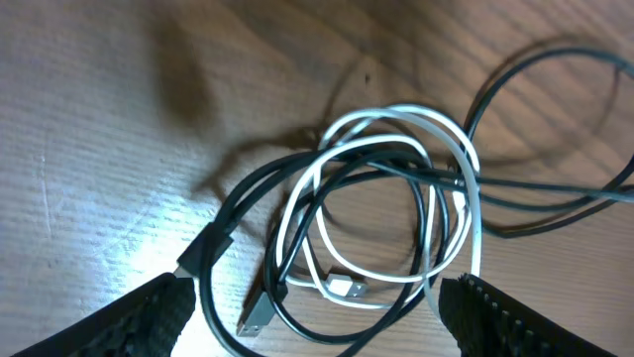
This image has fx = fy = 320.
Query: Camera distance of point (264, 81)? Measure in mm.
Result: 137 millimeters from the camera.
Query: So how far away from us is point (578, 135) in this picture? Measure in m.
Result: About 0.204 meters from the camera.
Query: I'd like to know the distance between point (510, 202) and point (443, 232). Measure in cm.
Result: 5.4 centimeters
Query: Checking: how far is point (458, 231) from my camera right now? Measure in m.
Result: The camera is 0.196 meters from point (458, 231).
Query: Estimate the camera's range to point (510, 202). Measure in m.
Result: It's 0.206 meters away.
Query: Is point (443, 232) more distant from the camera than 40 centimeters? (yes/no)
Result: no
